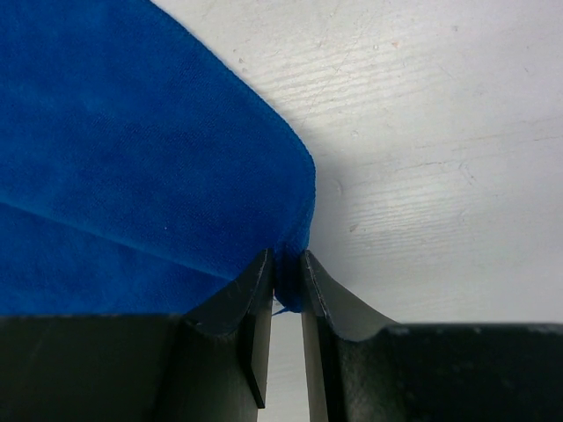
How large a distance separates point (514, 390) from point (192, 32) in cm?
18.4

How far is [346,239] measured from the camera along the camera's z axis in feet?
0.593

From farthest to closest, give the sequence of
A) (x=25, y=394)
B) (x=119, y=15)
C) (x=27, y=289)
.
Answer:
(x=27, y=289) > (x=119, y=15) > (x=25, y=394)

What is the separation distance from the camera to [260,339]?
3.46 inches

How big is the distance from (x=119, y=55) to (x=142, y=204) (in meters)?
0.073

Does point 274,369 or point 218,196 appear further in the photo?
point 274,369

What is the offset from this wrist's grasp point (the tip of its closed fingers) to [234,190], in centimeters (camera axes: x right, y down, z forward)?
(-2.6, -3.1, 2.6)

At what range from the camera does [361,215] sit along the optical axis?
177 mm

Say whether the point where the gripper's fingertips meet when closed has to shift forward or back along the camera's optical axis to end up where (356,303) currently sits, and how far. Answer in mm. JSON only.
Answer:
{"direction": "back", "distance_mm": 62}

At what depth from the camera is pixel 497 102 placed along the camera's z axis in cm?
16.1

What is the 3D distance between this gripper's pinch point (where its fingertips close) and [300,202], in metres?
0.036

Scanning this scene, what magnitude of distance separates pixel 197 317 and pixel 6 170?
0.170 m

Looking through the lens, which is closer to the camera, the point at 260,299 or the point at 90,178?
the point at 260,299

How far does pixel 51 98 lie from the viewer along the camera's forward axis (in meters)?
0.171

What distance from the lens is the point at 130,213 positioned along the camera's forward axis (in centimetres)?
18.0

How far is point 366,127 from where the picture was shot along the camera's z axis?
0.552 ft

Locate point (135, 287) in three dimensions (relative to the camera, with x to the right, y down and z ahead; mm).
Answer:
(-86, 40, 195)

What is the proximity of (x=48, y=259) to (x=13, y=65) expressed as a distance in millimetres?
103

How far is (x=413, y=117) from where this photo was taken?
0.165 meters

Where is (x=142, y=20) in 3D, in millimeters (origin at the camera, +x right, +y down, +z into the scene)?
(-70, -94, 163)

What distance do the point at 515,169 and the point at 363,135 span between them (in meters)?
0.075

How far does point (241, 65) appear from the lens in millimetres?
168

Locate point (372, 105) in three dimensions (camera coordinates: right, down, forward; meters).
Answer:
(0.040, -0.053, 0.166)

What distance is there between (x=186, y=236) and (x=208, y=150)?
46mm

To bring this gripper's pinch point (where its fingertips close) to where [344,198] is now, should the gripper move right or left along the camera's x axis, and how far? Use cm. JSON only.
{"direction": "right", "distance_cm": 3.0}

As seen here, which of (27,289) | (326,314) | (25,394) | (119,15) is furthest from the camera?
(27,289)

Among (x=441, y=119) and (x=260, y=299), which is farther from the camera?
(x=441, y=119)
